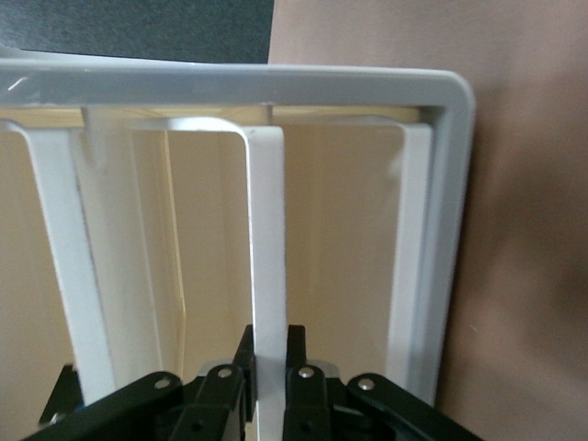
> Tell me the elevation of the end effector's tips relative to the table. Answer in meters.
0.084
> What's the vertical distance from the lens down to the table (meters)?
0.116
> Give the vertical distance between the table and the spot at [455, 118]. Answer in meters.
0.018
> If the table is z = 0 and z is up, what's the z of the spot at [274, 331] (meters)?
0.090
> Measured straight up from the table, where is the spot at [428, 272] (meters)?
0.018
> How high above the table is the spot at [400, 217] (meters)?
0.030
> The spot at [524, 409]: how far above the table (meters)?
0.000
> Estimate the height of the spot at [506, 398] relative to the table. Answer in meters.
0.000
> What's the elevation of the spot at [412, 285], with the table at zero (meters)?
0.023
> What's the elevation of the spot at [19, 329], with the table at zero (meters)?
0.224
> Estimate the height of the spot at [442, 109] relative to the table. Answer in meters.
0.023
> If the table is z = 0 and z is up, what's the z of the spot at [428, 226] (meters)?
0.020
